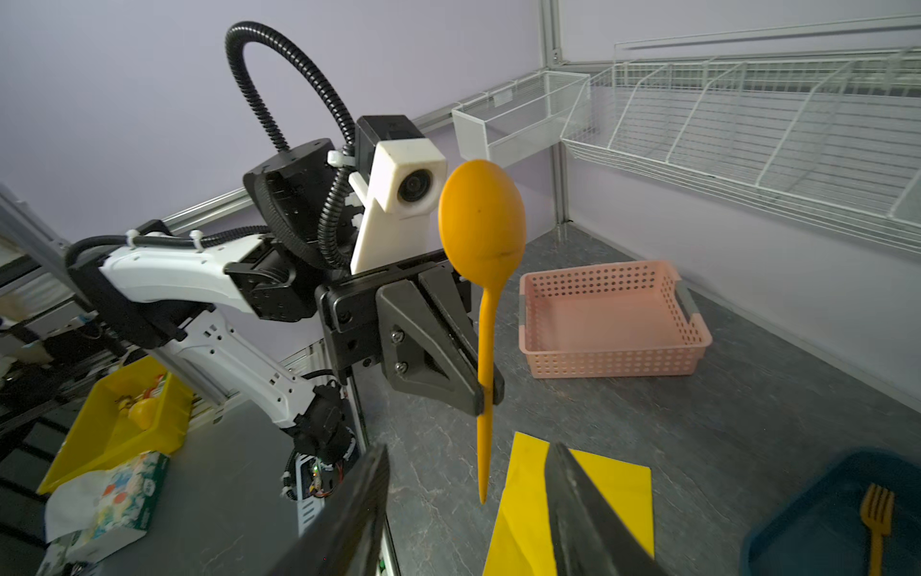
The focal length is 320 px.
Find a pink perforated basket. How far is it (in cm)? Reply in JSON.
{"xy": [612, 318], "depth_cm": 66.9}
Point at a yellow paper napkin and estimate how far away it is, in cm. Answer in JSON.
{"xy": [626, 495], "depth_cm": 44.7}
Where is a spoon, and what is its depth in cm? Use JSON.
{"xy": [481, 214], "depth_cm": 11.5}
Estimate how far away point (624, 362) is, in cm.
54.5
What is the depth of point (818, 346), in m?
0.54
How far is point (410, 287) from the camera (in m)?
0.19
